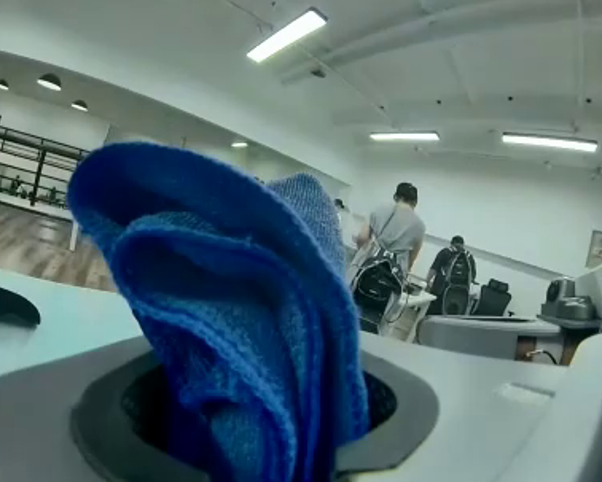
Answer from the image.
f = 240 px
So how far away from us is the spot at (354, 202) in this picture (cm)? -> About 616.5 cm.
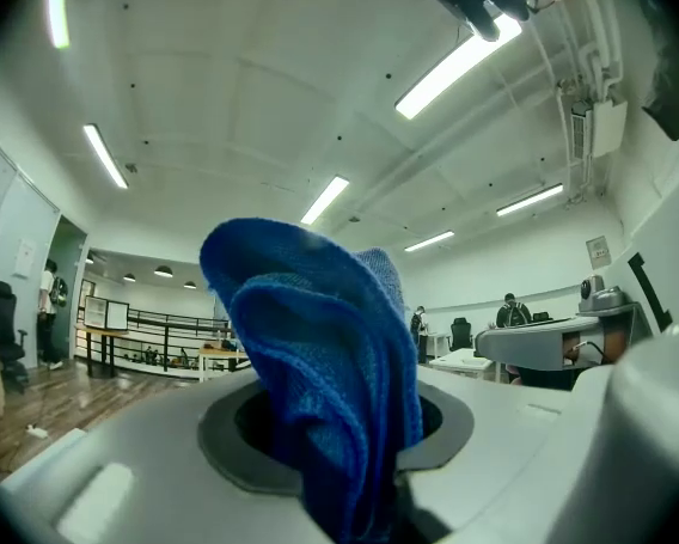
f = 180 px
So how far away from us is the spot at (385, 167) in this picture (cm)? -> About 276.7 cm.
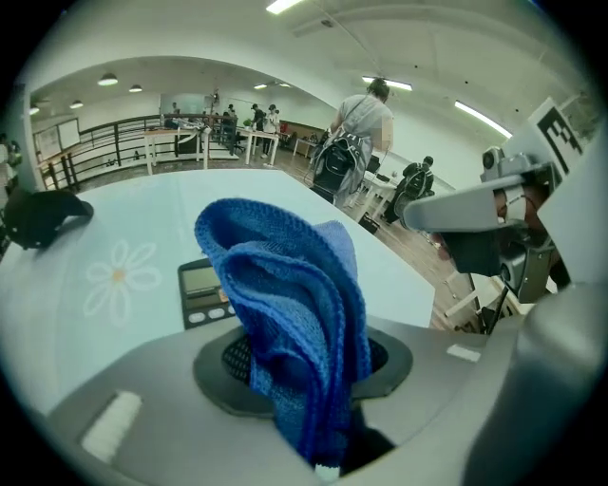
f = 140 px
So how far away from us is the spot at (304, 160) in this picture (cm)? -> About 520.9 cm.
